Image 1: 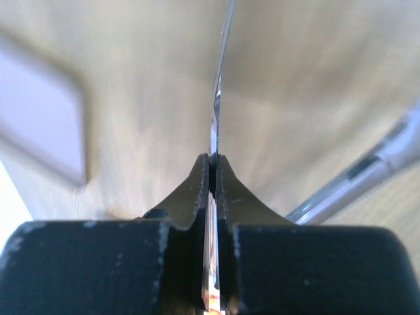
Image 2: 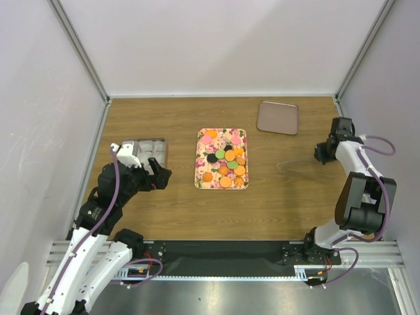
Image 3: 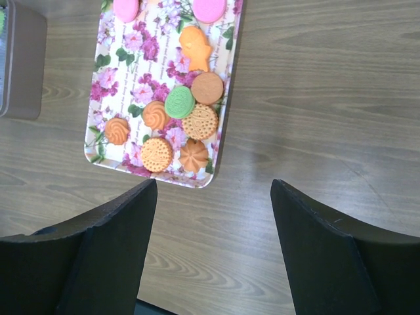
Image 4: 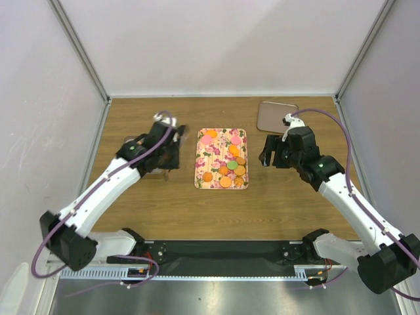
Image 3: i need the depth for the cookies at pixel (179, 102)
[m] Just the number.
0.333
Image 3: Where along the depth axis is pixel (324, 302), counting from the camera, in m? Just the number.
0.081
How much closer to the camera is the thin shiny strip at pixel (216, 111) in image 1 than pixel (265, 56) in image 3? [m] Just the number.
0.096
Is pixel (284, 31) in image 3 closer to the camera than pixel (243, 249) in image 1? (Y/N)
N.
